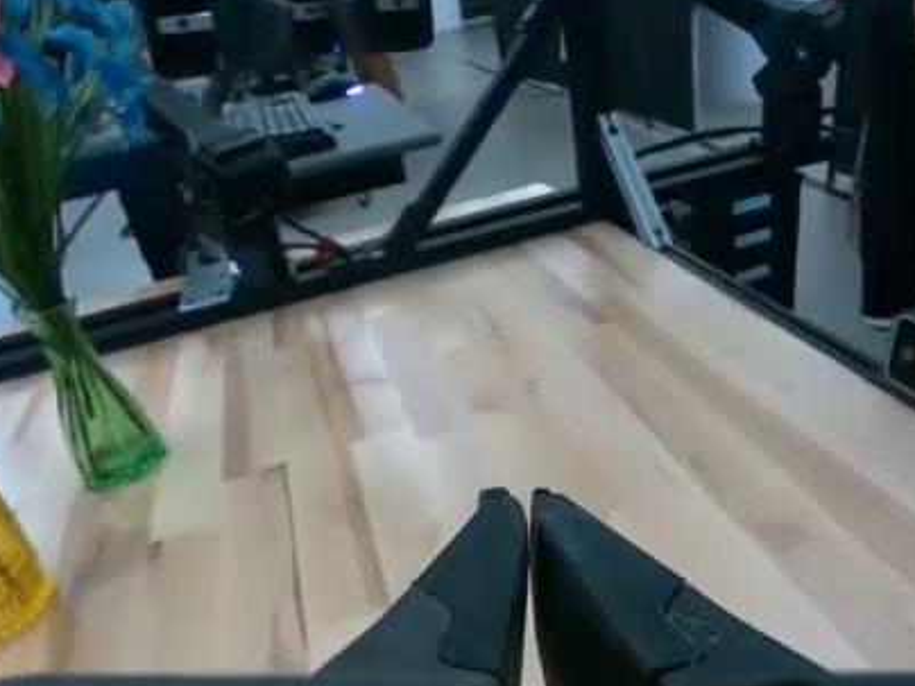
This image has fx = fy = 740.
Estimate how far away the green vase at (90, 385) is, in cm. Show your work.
Real size ≈ 12.5 cm
Edges: (58, 309), (131, 480)
Size in the image = sqrt((131 - 58)^2 + (480 - 309)^2) = 186 px
Distance = focal length * real size / size in the image = 740 * 12.5 / 186 = 49.7 cm
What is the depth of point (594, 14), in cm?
68.9
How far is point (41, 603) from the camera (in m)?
0.408
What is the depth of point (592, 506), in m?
0.404
